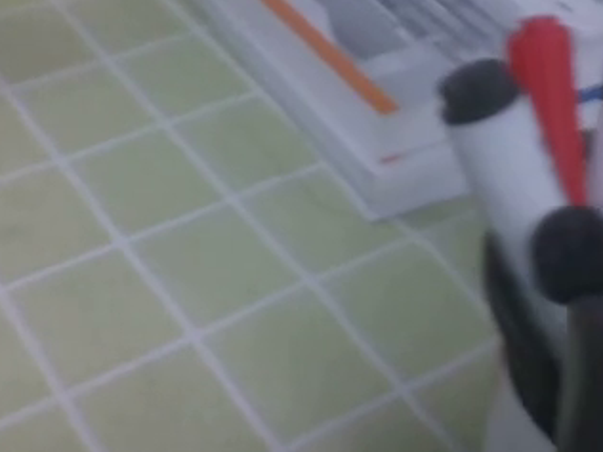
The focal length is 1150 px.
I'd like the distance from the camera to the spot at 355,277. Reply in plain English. Looks like 35.9 cm.
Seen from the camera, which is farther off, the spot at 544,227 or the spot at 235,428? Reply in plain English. The spot at 235,428 lies farther out.
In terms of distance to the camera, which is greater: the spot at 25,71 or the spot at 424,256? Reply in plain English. The spot at 25,71.
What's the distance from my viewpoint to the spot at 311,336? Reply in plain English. Approximately 34.0 cm.
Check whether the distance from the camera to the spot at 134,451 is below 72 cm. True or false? True.
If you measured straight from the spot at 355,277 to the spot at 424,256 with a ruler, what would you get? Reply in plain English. It's about 2.4 cm.
